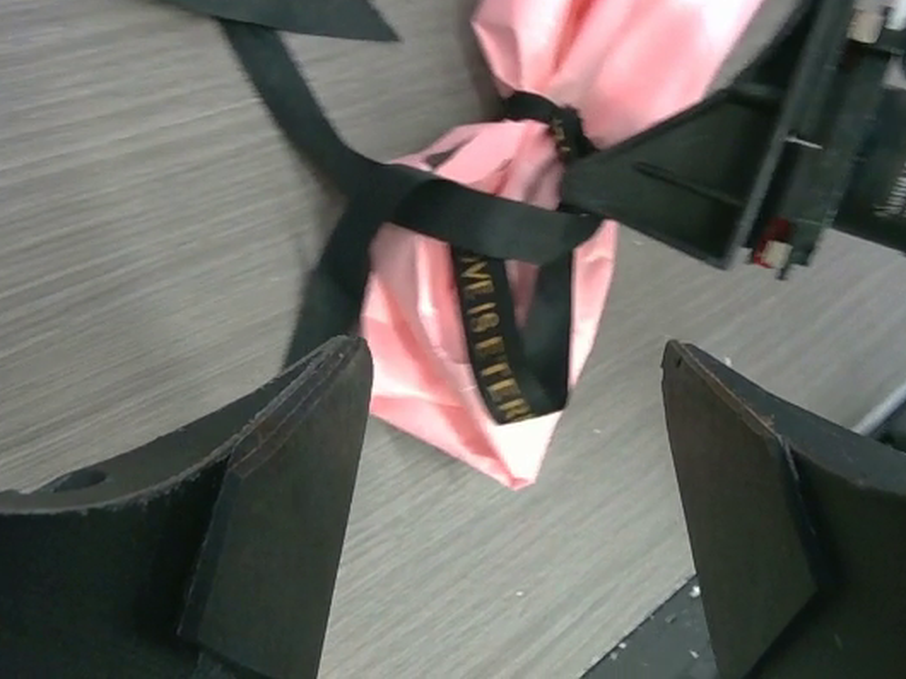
[request] Which direction, left or right, would you tug the black ribbon at <257, 7> to get it farther from the middle of the image?
[reply] left
[request] Suppose a detector swapped the horizontal pixel positions of the black ribbon at <257, 7> and the knot at <522, 105>, with x growing rightward. Would the x-value it gives the black ribbon at <257, 7> be too small or too large?
[reply] too large
